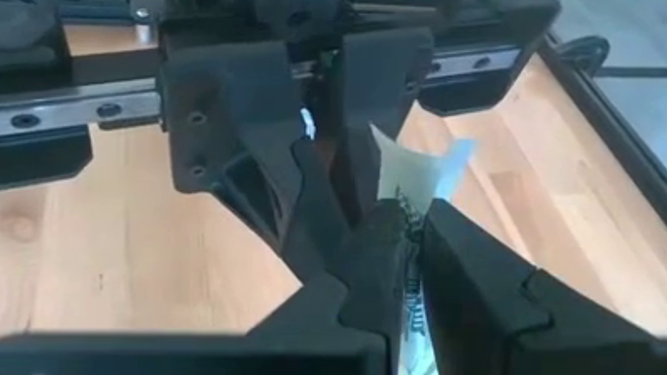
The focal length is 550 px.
Query: What's the distance from my viewpoint to the packet @ <424, 172> in cm? Roughly is fine. Answer in JSON.
Result: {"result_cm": 11}
Query: Measure the packet @ <424, 172> to the point at <147, 120>, straight line. Use cm. Roughly is fine. Answer in JSON.
Result: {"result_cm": 9}
Query: how about the point at <7, 63>, is it farther than 9 cm from the camera
Answer in JSON.
Result: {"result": true}
Query: Can you estimate how far the point at <471, 211> is from the point at <278, 248> in cm? Roughly is fine. Answer in JSON.
Result: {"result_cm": 30}
Query: which is nearer, the point at <595, 128> or the point at <278, 248>
Answer in JSON.
Result: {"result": "point at <278, 248>"}
Query: The point at <471, 211> — depth in cm? Roughly is fine. Answer in JSON.
Result: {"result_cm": 43}
Query: For this image, determine the depth of the point at <521, 160>. Use cm. Roughly is fine. Answer in JSON.
Result: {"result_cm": 47}
